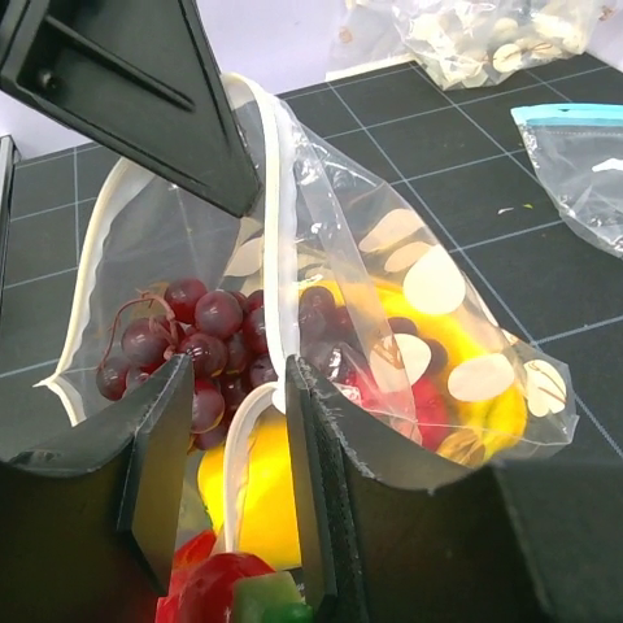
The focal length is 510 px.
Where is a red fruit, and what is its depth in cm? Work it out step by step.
Location: (184, 292)
Opposite edges: (175, 316), (191, 279)
Apparent span = √((191 − 175)² + (316 − 279)²) = 40 px
Physical span ≈ 1.7 cm
Distance from the camera = focal length × physical span ÷ apparent span = 510 × 1.7 ÷ 40 = 21.7 cm
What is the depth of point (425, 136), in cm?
53.2
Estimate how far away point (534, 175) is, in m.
0.470
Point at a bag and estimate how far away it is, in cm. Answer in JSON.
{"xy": [595, 152], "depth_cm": 44.9}
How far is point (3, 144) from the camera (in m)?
0.640
